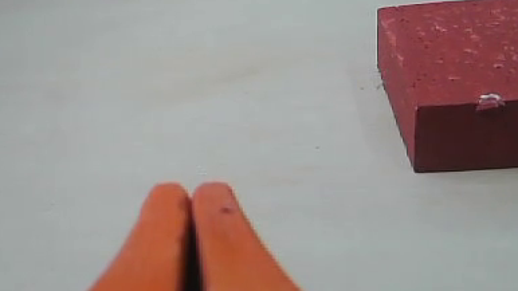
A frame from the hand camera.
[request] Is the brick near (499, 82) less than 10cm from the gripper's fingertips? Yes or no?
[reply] No
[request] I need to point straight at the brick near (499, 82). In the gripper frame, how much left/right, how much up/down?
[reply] Right: 17.7cm, down: 7.2cm
